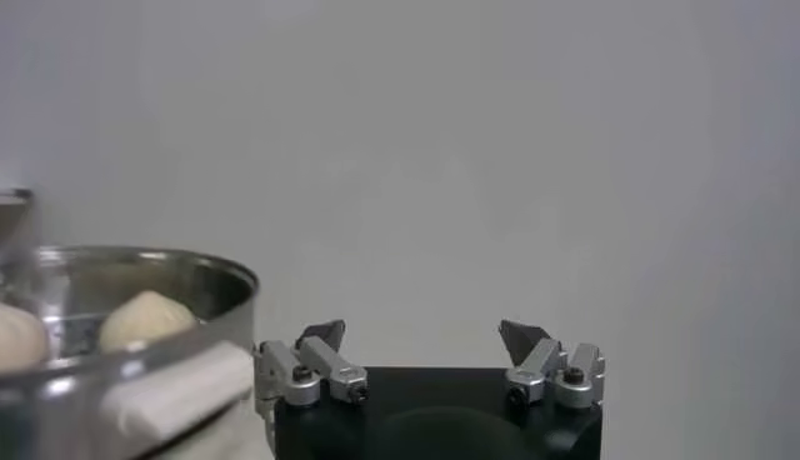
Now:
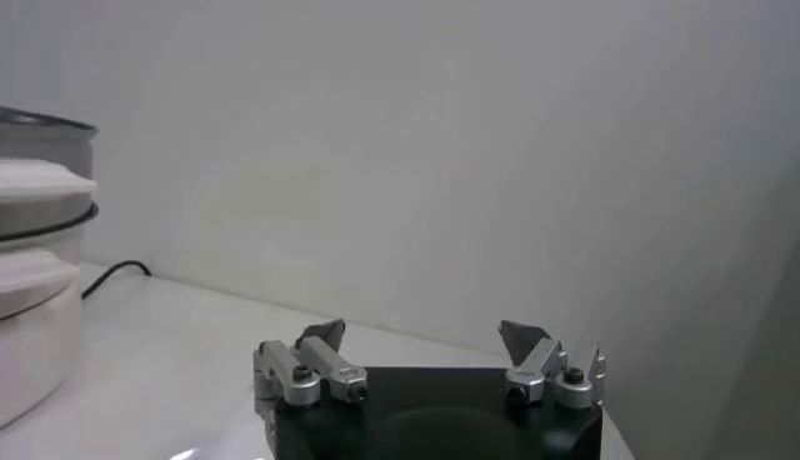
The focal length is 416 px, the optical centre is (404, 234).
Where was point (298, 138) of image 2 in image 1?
[442, 253]
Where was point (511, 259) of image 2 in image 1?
[711, 394]
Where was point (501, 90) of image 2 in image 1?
[684, 196]
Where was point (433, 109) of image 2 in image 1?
[596, 220]
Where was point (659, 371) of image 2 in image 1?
out of view
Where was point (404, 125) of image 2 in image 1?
[562, 239]
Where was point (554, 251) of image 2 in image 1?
[775, 390]
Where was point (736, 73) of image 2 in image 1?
out of view
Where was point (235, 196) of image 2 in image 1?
[380, 312]
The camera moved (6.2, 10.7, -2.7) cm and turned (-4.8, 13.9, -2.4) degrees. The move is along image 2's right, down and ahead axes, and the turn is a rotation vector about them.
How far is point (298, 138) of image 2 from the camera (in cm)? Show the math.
Same point in image 1: (442, 253)
Lens distortion: small
Corrected for the turn = (442, 253) rotated by (4.8, -13.9, 2.4) degrees = (340, 217)
Shift in y = 217 − 138 = 79 px
Pixels from centre = 217 − 234 = -17 px
Depth = (focal length × move down − pixels from centre × move ahead) ÷ shift = (416 × 10.7 − (-17) × (-2.7)) ÷ 79 = (4451.2 − 45.9) ÷ 79 = 4405.3 ÷ 79 = 55.8 cm
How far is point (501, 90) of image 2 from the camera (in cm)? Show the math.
Same point in image 1: (684, 196)
Lens distortion: small
Corrected for the turn = (684, 196) rotated by (4.8, -13.9, 2.4) degrees = (559, 176)
Shift in y = 176 − 90 = 86 px
Pixels from centre = 176 − 234 = -58 px
Depth = (focal length × move down − pixels from centre × move ahead) ÷ shift = (416 × 10.7 − (-58) × (-2.7)) ÷ 86 = (4451.2 − 156.6) ÷ 86 = 4294.6 ÷ 86 = 49.9 cm
